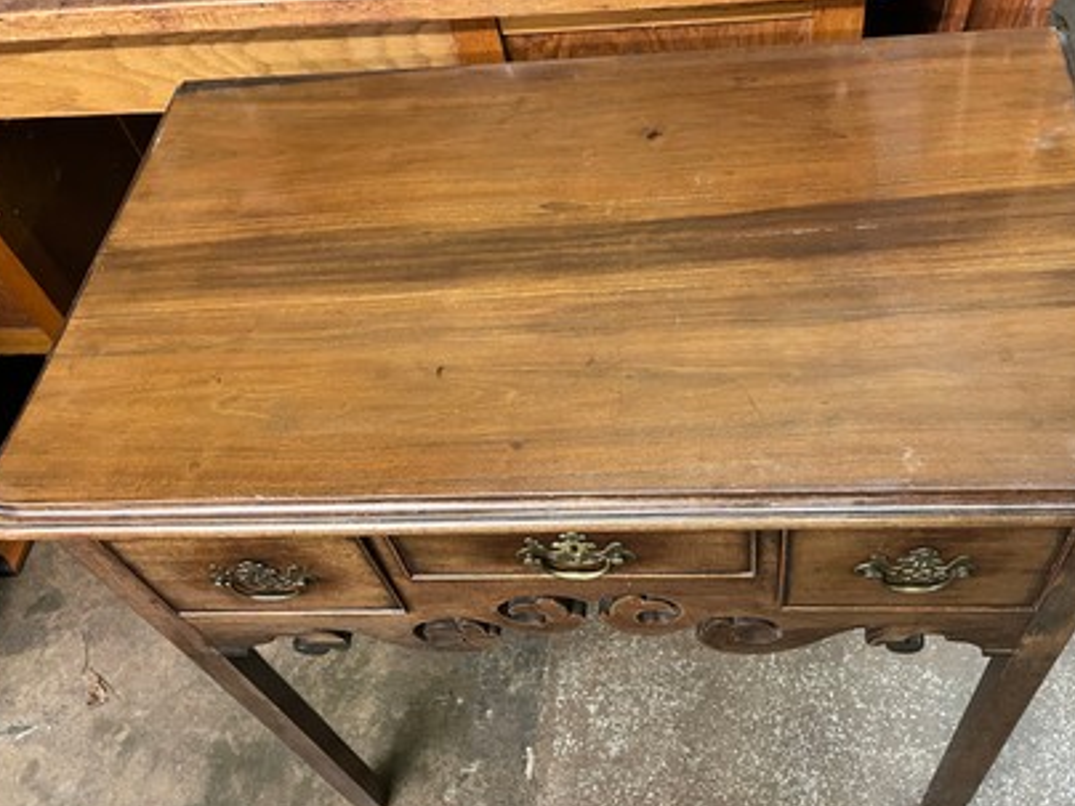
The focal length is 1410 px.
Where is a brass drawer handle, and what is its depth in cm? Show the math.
Location: (916, 570)
Endpoints: (858, 573), (975, 570)
Apparent span = sqrt((975 - 858)^2 + (573 - 570)^2) = 117 px
True span ≈ 8.8 cm
Depth = focal length * true span / apparent span = 1410 * 8.8 / 117 = 106.1 cm
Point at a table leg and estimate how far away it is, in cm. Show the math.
Location: (248, 684)
Endpoints: (78, 541), (384, 802)
Apparent span = sqrt((384 - 78)^2 + (802 - 541)^2) = 402 px
True span ≈ 38.0 cm
Depth = focal length * true span / apparent span = 1410 * 38.0 / 402 = 133.3 cm
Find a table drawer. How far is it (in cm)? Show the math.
Location: (581, 554)
Endpoints: (400, 557), (754, 554)
Apparent span = sqrt((754 - 400)^2 + (557 - 554)^2) = 354 px
True span ≈ 26.8 cm
Depth = focal length * true span / apparent span = 1410 * 26.8 / 354 = 106.7 cm
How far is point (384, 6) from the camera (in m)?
1.274
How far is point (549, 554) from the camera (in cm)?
106.6
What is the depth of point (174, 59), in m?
1.373
